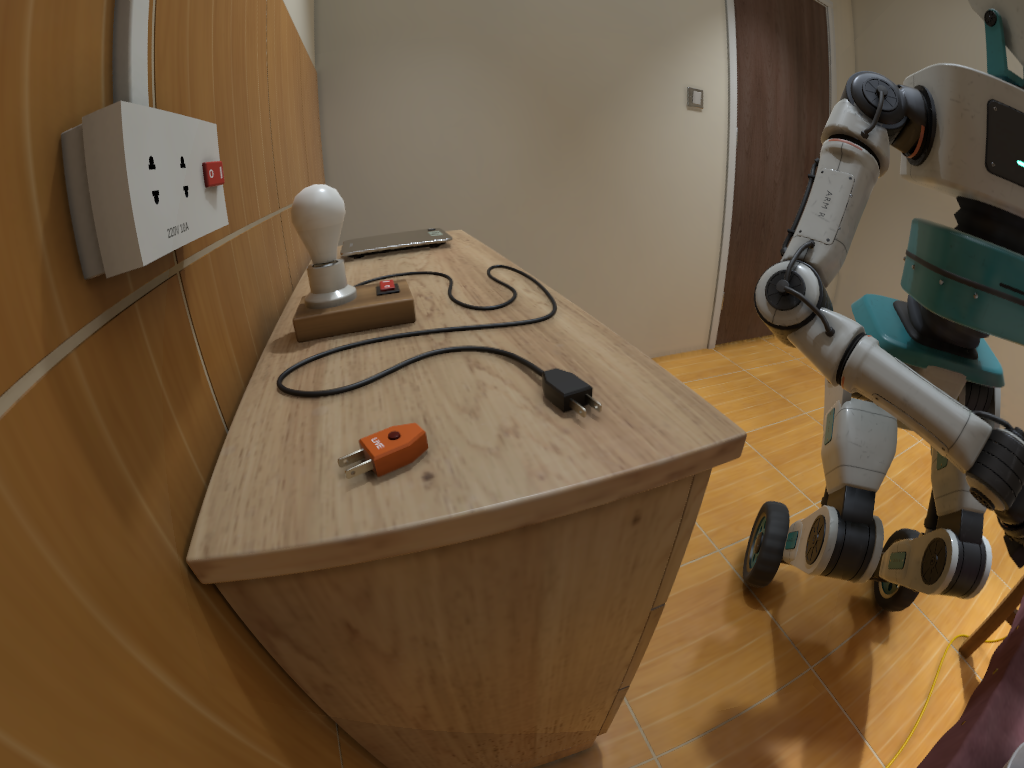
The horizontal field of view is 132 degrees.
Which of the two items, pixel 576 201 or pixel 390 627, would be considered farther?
pixel 576 201

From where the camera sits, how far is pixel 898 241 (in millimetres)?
1750

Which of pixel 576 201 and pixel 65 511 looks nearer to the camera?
pixel 65 511

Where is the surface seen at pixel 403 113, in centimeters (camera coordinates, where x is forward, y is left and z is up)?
(123.6, 35.3, 88.0)

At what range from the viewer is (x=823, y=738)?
522mm

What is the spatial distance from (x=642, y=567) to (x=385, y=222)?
137.6 centimetres

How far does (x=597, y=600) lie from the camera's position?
324mm

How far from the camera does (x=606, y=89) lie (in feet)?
4.53

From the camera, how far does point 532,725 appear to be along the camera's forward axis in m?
0.45

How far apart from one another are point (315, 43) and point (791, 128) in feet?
7.03

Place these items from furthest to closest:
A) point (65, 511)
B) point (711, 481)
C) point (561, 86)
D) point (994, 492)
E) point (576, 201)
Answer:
1. point (576, 201)
2. point (561, 86)
3. point (711, 481)
4. point (994, 492)
5. point (65, 511)

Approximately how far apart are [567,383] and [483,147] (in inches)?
52.89

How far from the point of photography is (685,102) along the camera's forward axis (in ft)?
4.86

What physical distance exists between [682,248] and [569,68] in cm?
90.5

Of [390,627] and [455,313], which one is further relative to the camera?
[455,313]

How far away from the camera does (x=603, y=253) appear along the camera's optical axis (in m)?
1.70

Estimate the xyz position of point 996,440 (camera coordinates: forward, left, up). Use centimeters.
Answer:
(22.3, -43.1, -5.0)

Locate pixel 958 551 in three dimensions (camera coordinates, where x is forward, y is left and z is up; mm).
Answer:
(429, -735, -276)

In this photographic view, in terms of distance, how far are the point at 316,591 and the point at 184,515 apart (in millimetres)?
90

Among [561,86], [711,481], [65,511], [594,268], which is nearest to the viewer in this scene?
[65,511]

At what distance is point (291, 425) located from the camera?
29.2cm

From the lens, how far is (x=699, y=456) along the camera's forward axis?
259 mm

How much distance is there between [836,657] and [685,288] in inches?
63.50
